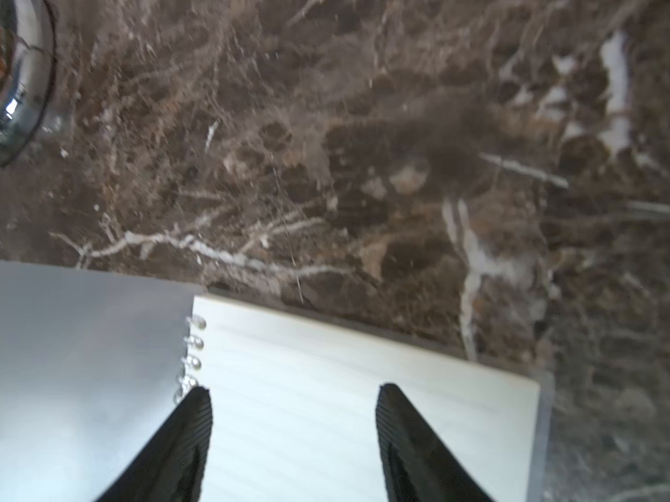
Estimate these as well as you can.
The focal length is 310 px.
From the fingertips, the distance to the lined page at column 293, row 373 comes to 5 centimeters.
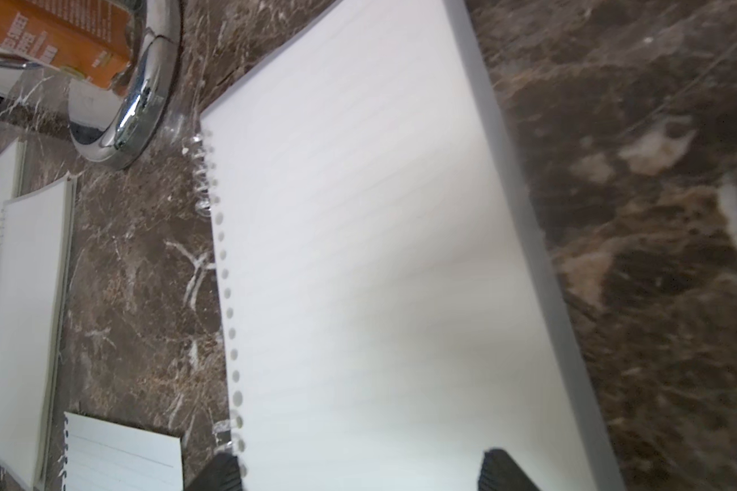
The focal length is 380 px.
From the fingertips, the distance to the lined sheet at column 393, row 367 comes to 5 centimeters.
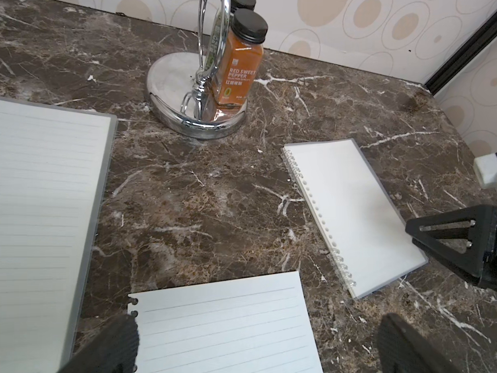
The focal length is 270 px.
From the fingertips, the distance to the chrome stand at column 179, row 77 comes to 35 centimeters.
